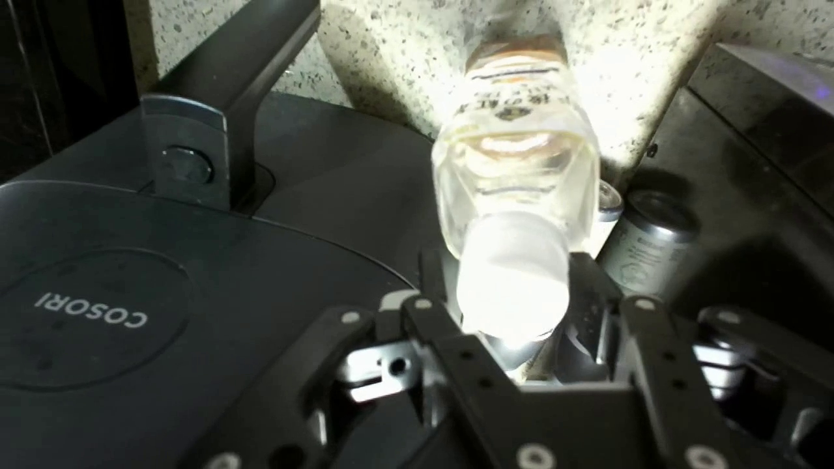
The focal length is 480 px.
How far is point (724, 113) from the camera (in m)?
0.23
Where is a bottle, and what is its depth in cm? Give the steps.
Pixel: (513, 152)
Edge pixels: (437, 203), (599, 180)
Apparent size = √((599 − 437)² + (203 − 180)²) = 164 px
Physical size ≈ 5.7 cm
Distance from the camera = focal length × physical size ÷ apparent size = 480 × 5.7 ÷ 164 = 16.7 cm
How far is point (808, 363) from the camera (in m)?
0.10
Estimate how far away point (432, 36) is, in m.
0.30
